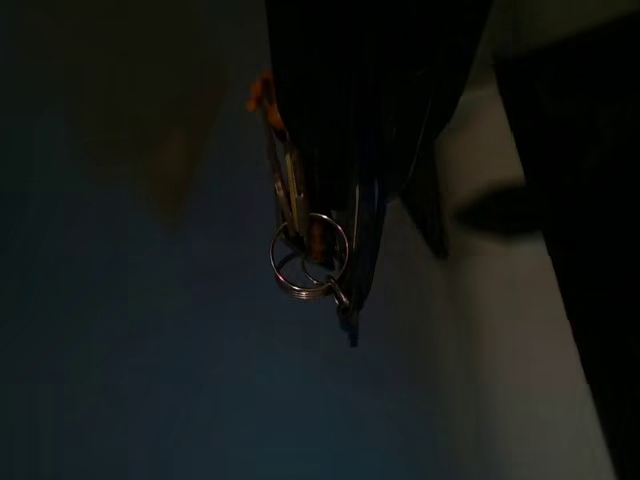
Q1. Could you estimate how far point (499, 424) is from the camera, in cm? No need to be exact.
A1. 84 cm.

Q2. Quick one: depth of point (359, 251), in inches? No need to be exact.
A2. 4 in.

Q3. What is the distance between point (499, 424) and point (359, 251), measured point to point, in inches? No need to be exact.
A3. 36 in.

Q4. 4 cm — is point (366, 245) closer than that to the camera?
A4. No.

